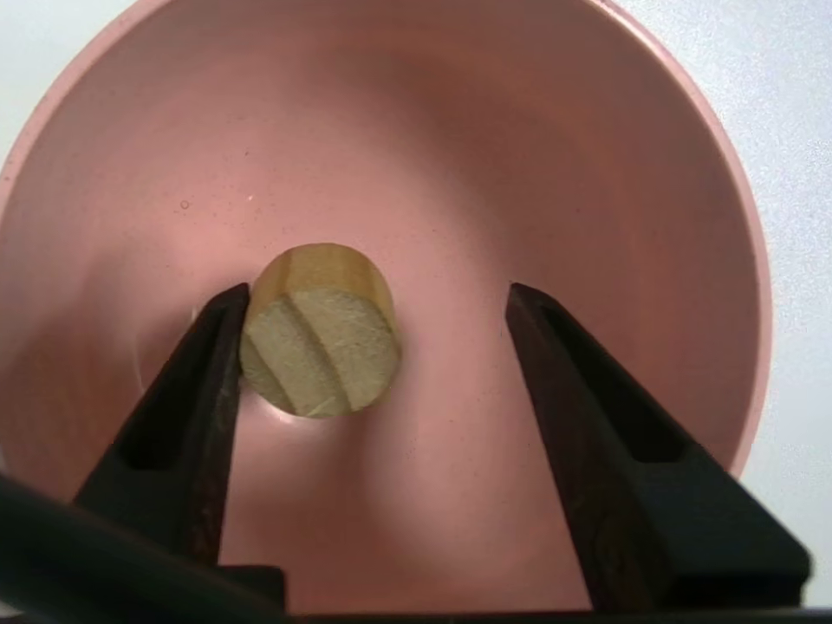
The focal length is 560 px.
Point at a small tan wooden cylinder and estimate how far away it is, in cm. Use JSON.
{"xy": [321, 345], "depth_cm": 12.4}
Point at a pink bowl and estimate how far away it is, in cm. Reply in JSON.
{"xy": [476, 137], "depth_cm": 14.1}
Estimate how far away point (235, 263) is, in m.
0.162
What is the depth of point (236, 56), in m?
0.120
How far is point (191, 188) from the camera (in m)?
0.146
